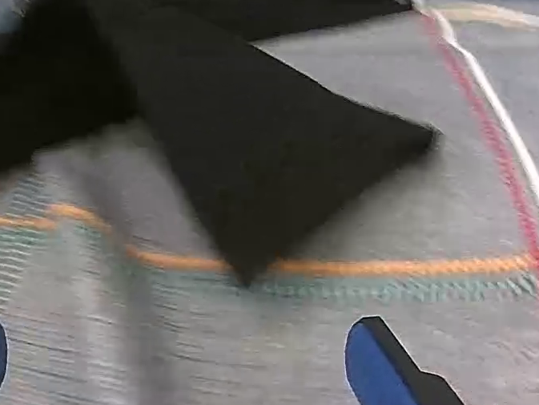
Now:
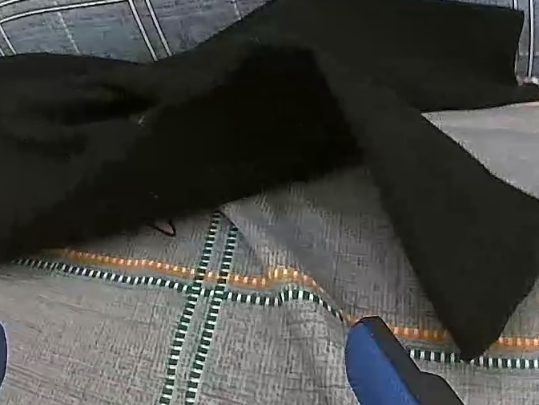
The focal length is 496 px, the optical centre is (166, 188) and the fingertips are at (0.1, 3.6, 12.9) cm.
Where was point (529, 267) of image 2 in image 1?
[349, 184]
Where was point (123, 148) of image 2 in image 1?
out of view
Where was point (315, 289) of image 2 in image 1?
[96, 225]
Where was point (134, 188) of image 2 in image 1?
out of view
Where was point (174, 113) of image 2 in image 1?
out of view
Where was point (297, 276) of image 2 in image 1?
[80, 213]
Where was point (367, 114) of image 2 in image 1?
[149, 49]
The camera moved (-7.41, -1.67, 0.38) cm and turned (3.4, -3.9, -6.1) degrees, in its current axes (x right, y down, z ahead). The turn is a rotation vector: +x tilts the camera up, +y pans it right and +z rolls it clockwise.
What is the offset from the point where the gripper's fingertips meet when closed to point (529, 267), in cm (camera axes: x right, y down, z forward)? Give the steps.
Match in image 1: (349, 184)
Lens distortion: too large to triangulate
Estimated depth ≈ 14.8 cm
Right of the camera ≈ 13.7 cm
Down from the camera ≈ 3.0 cm
From the fingertips = (right, down, depth) - fingertips = (13.7, 3.0, 14.8) - (0.1, 3.6, 12.9) = (13.6, -0.6, 1.9) cm
Between the fingers? no
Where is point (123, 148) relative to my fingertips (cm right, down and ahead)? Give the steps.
Match in image 1: out of view, so can't triangulate
Estimated depth ≈ 21.6 cm
Right of the camera = (x - centre x) · depth / focal length = (123 - 166) · 21.6 / 496 = -1.9 cm
Down from the camera = (y - centre y) · depth / focal length = (148 - 188) · 21.6 / 496 = -1.7 cm
From the fingertips = (right, down, depth) - fingertips = (-1.9, -1.7, 21.6) - (0.1, 3.6, 12.9) = (-2.0, -5.3, 8.7) cm
Between the fingers? no
